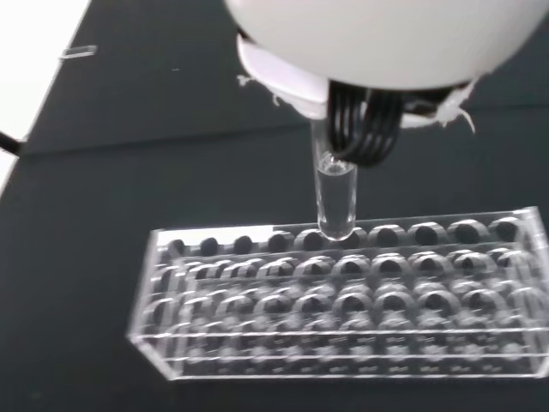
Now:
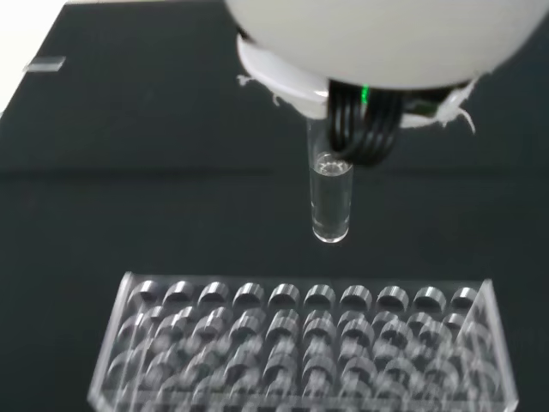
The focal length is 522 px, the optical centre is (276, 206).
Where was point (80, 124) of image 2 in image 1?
[116, 101]
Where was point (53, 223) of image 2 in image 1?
[95, 195]
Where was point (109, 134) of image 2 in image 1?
[144, 108]
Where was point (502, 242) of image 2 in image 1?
out of view
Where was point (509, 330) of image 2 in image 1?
out of view
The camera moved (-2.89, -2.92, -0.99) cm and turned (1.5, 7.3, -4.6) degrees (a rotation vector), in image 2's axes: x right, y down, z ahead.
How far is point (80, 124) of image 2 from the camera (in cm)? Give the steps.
Match in image 1: (116, 101)
Lens distortion: small
With the camera's turn undone = (116, 101) rotated by (-1.5, -7.3, 4.6) degrees = (50, 95)
Parallax in x = 50 - 80 = -30 px
Pixels from centre = 50 - 276 = -226 px
Depth = (focal length * move right - pixels from centre * move ahead) / parallax = (522 * (-2.89) - (-226) * (-0.99)) / (-30) = (-1508.58 - 223.74) / (-30) = -1732.32 / (-30) = 57.7 cm
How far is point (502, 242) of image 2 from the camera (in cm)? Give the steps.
Match in image 1: out of view, so can't triangulate
Estimated depth ≈ 45.5 cm
